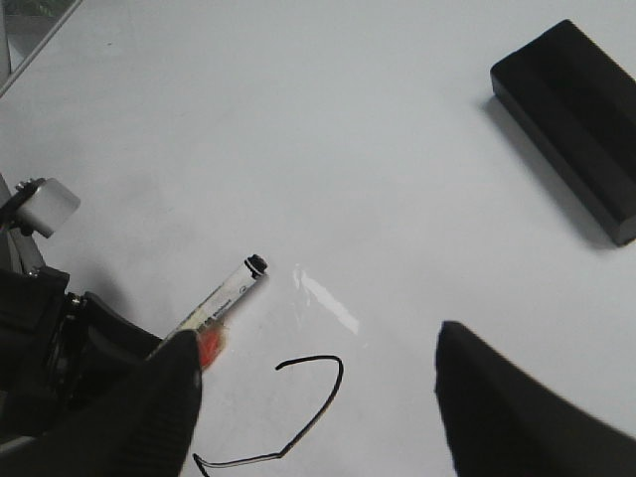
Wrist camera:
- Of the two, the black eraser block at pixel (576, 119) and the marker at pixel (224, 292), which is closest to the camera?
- It looks like the black eraser block is nearer.
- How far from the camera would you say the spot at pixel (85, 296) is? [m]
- The spot at pixel (85, 296) sits about 0.310 m away.
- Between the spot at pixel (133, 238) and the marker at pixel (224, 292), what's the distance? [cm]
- It's about 14.7 cm.
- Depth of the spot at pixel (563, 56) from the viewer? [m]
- Approximately 0.272 m.
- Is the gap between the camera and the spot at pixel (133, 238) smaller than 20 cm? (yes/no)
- no
